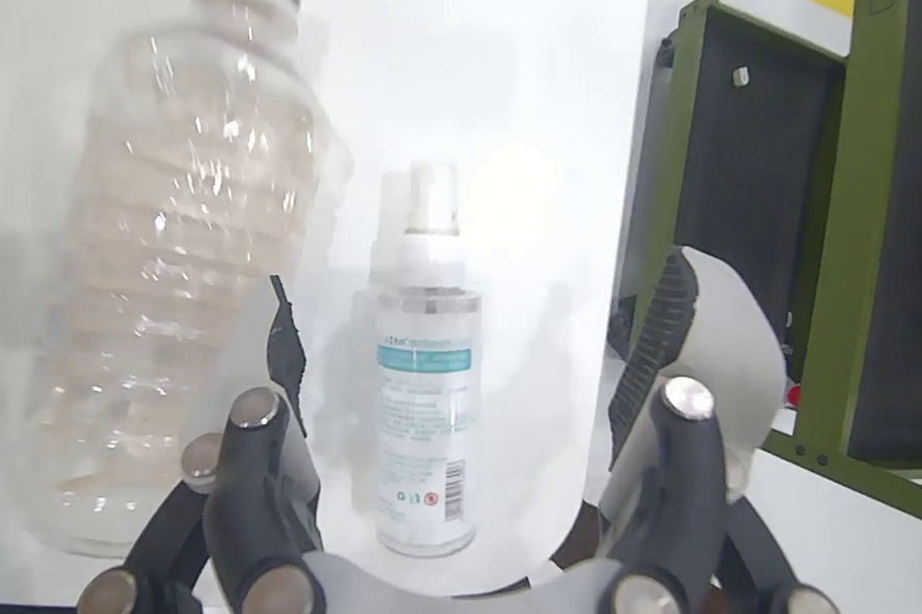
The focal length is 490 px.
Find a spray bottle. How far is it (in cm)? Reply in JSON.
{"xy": [431, 323], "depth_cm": 16.7}
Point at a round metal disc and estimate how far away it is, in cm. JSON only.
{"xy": [276, 609], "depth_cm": 5.5}
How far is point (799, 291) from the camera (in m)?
0.850
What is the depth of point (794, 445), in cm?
52.2
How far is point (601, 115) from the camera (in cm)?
22.2
